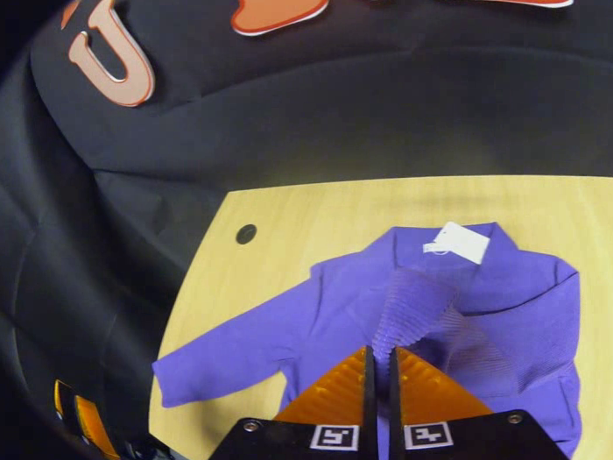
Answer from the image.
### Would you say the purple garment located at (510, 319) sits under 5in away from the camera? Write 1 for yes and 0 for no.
0

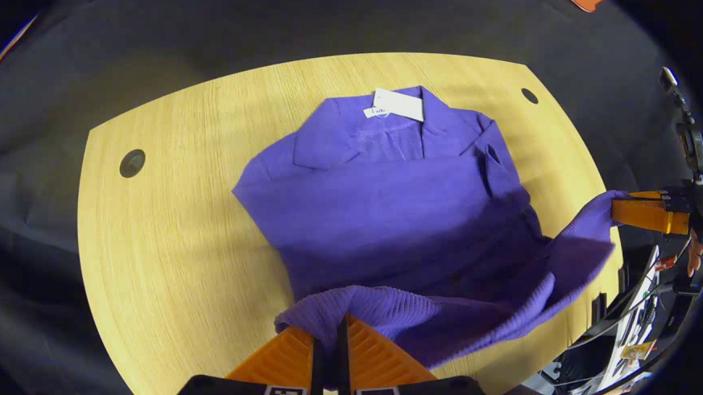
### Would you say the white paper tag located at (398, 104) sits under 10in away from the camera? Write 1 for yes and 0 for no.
0

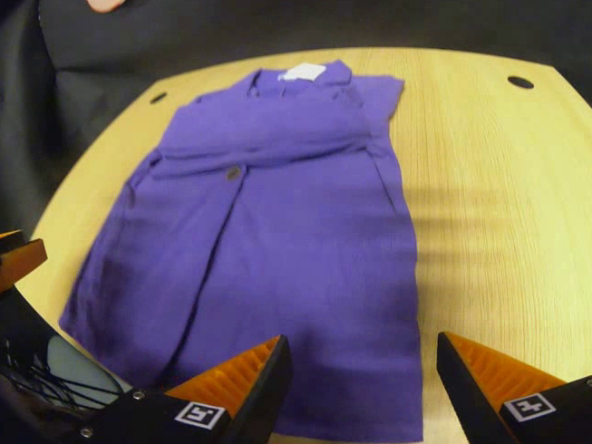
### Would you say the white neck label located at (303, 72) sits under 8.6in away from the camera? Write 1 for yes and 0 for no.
0

